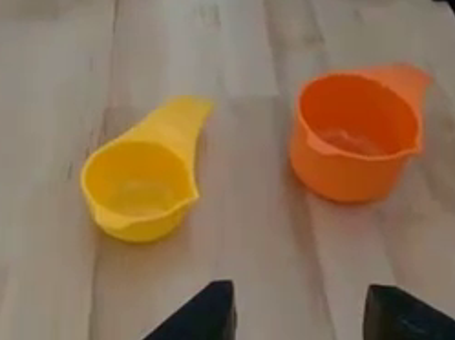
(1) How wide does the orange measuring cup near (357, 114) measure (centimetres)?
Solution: 8.6 cm
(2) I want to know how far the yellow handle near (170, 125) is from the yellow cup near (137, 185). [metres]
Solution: 0.045 m
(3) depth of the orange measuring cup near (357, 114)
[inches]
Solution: 17.1 in
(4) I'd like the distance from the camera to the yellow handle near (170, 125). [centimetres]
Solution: 38.8 cm
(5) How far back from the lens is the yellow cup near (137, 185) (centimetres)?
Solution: 38.3 cm
